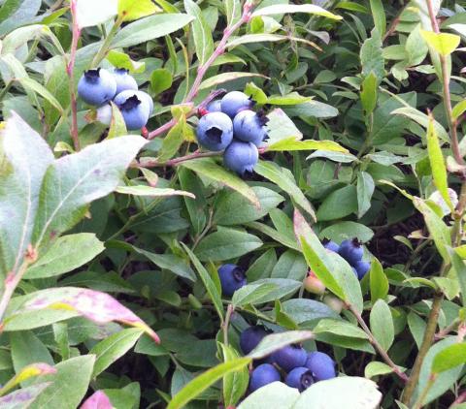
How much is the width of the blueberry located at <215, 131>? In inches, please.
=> around 0.4 inches
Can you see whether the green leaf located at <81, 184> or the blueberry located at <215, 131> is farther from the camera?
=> the blueberry
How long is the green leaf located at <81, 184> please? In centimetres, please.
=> around 3.1 centimetres
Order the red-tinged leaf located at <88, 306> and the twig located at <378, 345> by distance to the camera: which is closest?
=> the red-tinged leaf
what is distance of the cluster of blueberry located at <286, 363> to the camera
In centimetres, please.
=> around 30.2 centimetres
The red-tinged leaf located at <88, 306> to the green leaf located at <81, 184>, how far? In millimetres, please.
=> around 28 millimetres
